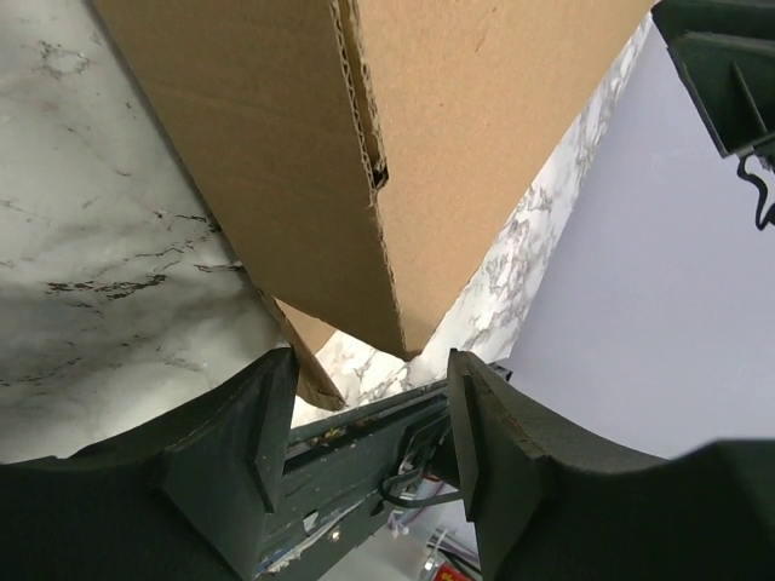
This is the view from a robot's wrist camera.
**how far is the box @ (361, 139) away from the gripper tips
[metres] Number only.**
0.09

